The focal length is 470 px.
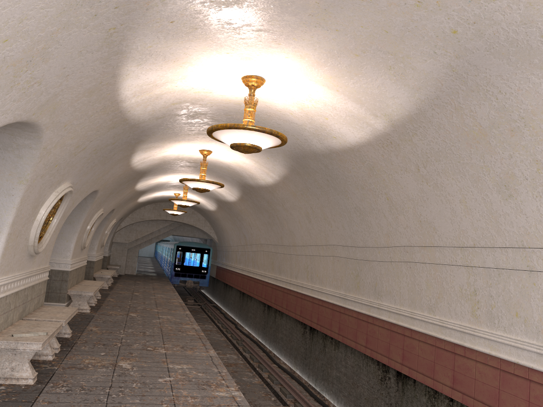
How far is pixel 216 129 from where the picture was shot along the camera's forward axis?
551 centimetres

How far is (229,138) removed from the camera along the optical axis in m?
5.63

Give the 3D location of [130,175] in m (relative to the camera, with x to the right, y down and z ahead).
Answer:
(-3.52, -0.70, 11.75)

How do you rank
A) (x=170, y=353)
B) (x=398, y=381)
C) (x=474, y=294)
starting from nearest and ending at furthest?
(x=474, y=294) < (x=398, y=381) < (x=170, y=353)

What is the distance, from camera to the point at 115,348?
796cm

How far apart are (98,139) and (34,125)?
2174 mm

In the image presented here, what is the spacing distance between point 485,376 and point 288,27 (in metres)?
4.40

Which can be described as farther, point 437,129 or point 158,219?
point 158,219

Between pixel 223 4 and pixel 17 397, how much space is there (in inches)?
184

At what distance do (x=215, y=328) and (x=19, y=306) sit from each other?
11.5m

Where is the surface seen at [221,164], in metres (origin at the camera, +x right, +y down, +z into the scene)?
(-1.26, -0.98, 11.85)

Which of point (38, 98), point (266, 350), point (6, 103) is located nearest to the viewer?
point (6, 103)

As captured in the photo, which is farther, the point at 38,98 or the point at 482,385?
the point at 482,385

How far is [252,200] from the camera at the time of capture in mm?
13833

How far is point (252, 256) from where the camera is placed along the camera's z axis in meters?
17.3

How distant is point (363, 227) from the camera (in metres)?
8.18

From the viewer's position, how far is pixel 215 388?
6294 millimetres

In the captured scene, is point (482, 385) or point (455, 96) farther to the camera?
point (482, 385)

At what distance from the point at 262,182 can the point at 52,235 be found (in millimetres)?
5015

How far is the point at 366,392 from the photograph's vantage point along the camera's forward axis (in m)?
8.19

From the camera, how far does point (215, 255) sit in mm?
26757

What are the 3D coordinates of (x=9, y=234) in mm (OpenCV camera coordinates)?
(-3189, 378, 5731)

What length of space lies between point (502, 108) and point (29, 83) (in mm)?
4009
